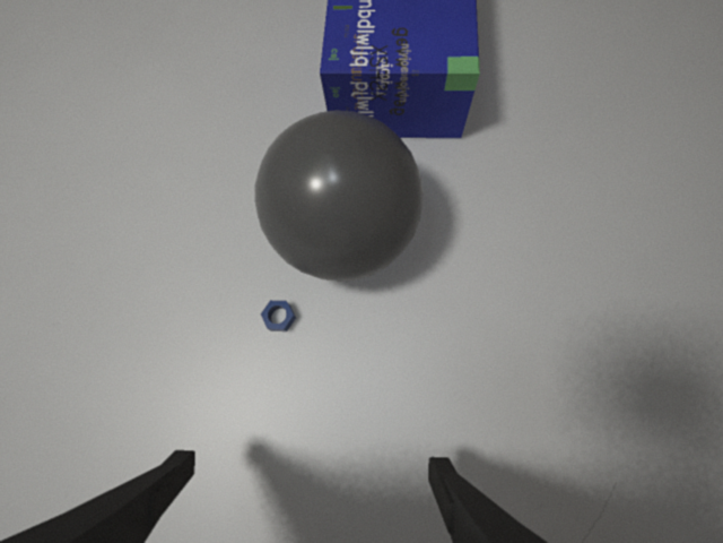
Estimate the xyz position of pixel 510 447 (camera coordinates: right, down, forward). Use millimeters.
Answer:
(60, 70, 163)

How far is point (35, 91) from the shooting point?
0.235 meters

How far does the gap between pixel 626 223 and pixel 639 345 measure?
0.057 m

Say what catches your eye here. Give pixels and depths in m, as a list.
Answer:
- ball [339, 196]: 0.131 m
- box [402, 62]: 0.170 m
- nut [271, 309]: 0.181 m

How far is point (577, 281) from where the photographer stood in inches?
7.17

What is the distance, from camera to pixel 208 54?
0.775 feet

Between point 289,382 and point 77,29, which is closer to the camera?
point 289,382

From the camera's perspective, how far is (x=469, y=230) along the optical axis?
0.633ft

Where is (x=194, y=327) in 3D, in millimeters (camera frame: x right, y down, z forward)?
(-76, 26, 185)

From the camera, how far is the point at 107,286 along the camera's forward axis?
0.194 meters

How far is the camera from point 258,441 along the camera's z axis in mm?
169

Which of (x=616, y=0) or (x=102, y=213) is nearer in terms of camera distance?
(x=102, y=213)

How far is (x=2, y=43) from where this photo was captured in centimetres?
24.8

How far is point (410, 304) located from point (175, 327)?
0.108m

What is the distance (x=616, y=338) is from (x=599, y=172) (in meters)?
0.081

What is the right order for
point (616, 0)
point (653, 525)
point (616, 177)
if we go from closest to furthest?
point (653, 525) → point (616, 177) → point (616, 0)

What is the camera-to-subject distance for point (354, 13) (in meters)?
0.180

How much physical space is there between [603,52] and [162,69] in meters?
0.247
